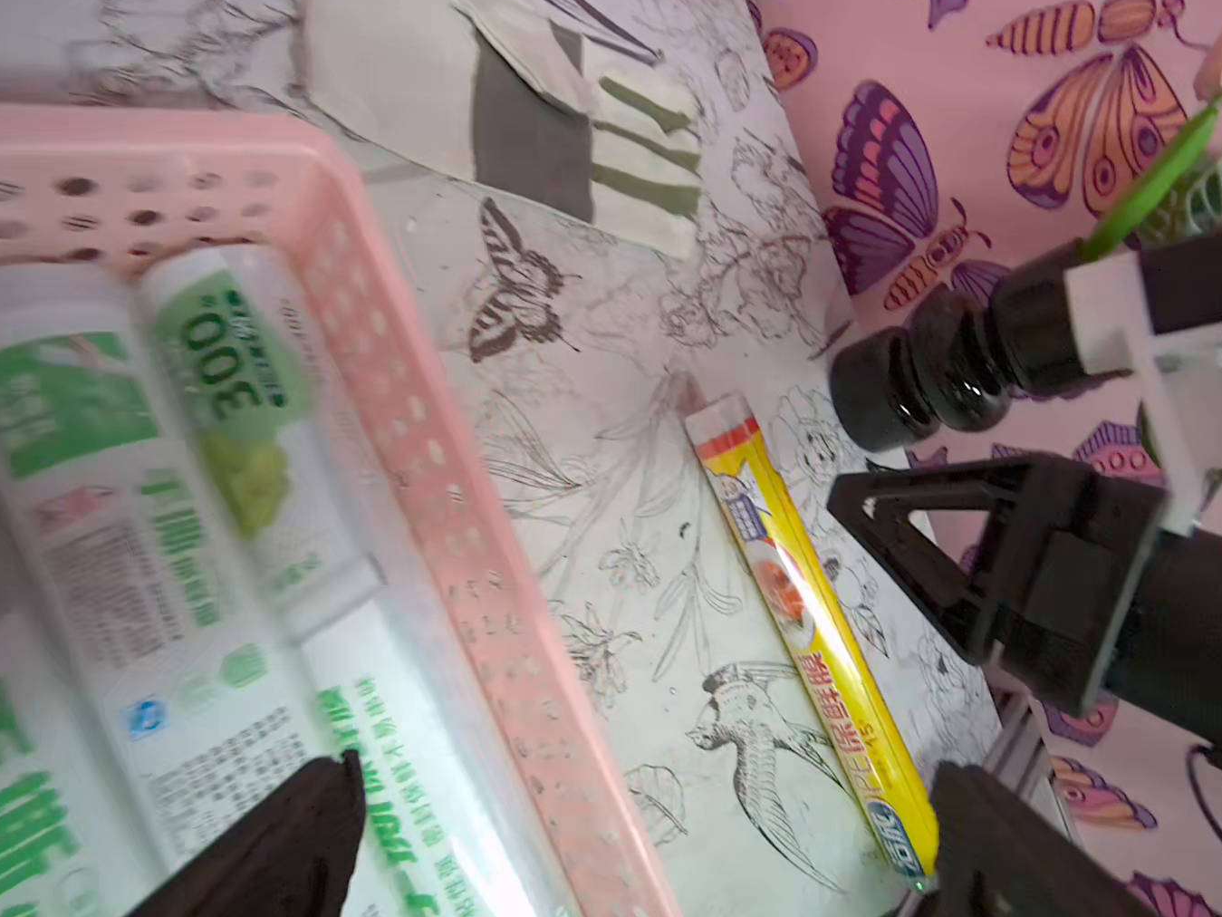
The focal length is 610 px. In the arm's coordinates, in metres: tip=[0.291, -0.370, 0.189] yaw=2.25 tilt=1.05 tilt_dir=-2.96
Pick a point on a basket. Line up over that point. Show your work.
Basket: pixel (22, 183)
Spot straight below the gripper: (377, 763)
Offset right in the picture ≈ -0.115 m
Offset up in the picture ≈ 0.125 m
Picture right, in the arm's axes = (cos(yaw), sin(yaw)) = (cos(2.25), sin(2.25)) = (-0.628, 0.778)
Picture up, in the arm's axes = (-sin(yaw), cos(yaw)) = (-0.778, -0.628)
Move = offset right * picture right + offset up * picture up = -0.115 * (-0.628, 0.778) + 0.125 * (-0.778, -0.628) = (-0.025, -0.168) m
Goal = tip + move = (0.291, -0.370) + (-0.025, -0.168) = (0.266, -0.538) m
Distance to move = sqrt((-0.025)^2 + (-0.168)^2) = 0.170 m
Lined up before the move (within 0.02 m)? 0.170 >= 0.02, so no
